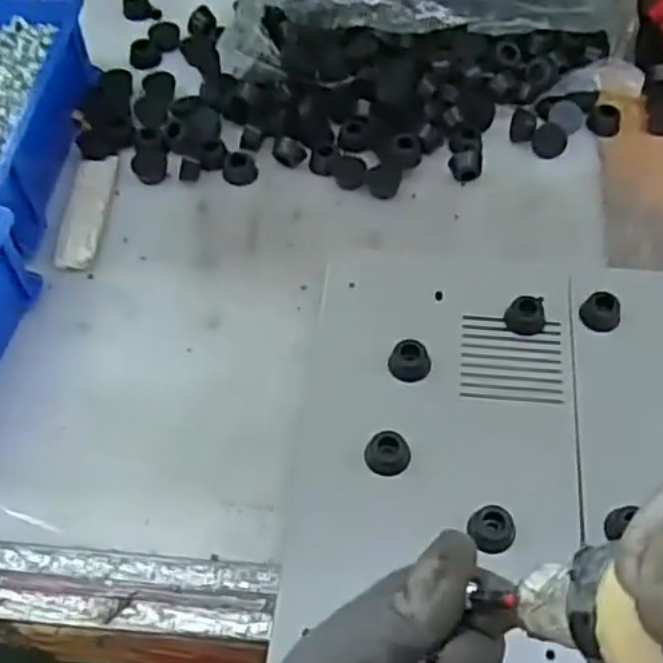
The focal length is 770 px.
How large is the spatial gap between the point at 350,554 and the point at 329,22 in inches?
15.17

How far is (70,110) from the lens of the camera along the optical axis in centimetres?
58.1

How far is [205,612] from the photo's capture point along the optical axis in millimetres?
392

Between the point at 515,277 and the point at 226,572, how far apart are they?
0.252 metres

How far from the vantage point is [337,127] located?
578 millimetres

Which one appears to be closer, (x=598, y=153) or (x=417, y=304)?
(x=417, y=304)

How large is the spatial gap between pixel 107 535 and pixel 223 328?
147 millimetres

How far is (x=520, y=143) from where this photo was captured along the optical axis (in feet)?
1.858

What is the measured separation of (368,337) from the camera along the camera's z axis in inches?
18.52

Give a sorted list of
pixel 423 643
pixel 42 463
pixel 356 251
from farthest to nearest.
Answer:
pixel 356 251, pixel 42 463, pixel 423 643

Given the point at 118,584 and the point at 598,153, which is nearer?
the point at 118,584

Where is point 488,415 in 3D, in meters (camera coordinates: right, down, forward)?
(0.089, 0.047, 0.432)

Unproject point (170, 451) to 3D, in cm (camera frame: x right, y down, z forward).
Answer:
(-9.2, 6.9, 44.6)

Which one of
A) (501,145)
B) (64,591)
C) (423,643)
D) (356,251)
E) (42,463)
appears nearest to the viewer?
(423,643)

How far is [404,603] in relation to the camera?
0.273 meters

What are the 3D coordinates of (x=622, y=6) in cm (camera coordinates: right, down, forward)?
(21.1, -23.5, 57.3)

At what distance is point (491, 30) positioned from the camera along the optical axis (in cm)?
56.6

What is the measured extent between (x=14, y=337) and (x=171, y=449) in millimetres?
128

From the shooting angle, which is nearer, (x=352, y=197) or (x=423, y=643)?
(x=423, y=643)

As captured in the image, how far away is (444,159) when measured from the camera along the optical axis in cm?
56.2

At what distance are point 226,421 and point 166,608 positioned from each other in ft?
0.367

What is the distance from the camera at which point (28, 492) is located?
0.436 meters

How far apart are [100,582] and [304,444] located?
129 millimetres
